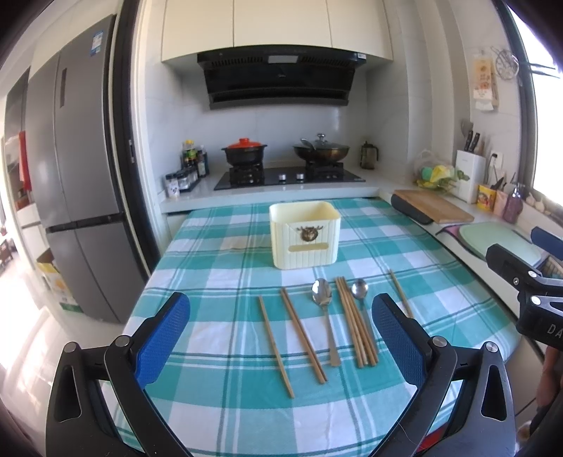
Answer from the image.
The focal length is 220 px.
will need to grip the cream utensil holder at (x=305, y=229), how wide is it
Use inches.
approximately 6.2 inches

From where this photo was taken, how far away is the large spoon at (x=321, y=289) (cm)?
approximately 42.8 centimeters

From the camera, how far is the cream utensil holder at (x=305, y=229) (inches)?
approximately 18.6 inches

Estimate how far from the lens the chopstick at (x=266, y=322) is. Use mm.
approximately 376 millimeters

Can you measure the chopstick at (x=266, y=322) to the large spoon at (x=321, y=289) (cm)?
approximately 13.0 centimeters

